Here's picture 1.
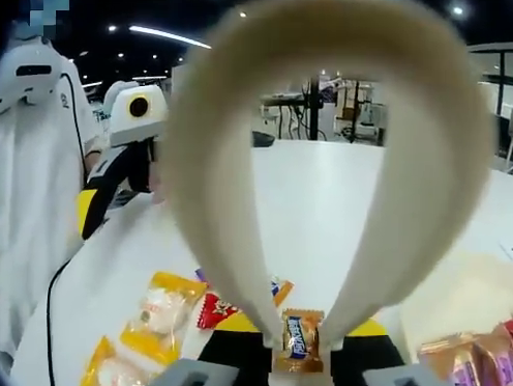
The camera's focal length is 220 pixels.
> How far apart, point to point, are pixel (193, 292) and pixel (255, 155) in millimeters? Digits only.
365
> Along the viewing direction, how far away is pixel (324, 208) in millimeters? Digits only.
260
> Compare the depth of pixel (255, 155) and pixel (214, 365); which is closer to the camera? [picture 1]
pixel (214, 365)
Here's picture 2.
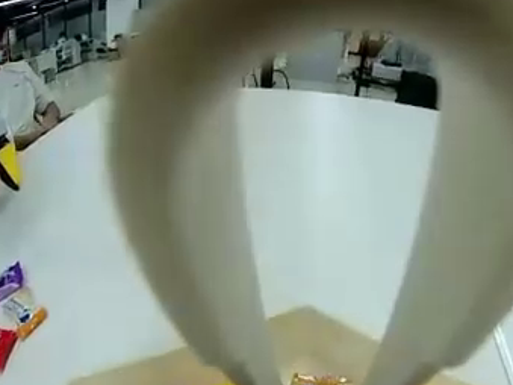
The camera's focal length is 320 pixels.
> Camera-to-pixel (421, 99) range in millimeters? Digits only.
2166
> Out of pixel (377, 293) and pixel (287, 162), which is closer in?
pixel (377, 293)
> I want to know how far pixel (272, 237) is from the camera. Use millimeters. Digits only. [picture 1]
216
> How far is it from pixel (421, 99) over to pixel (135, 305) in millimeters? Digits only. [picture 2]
2522
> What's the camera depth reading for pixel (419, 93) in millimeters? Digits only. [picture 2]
2183
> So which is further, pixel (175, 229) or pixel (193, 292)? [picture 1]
pixel (175, 229)
